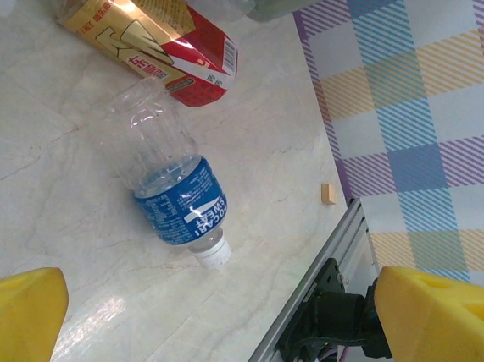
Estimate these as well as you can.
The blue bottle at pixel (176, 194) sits 147 mm from the gripper's fingertips.
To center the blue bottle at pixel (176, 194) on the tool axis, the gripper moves 30 mm left and 53 mm down.
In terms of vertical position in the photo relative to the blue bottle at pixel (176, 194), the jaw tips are further down.
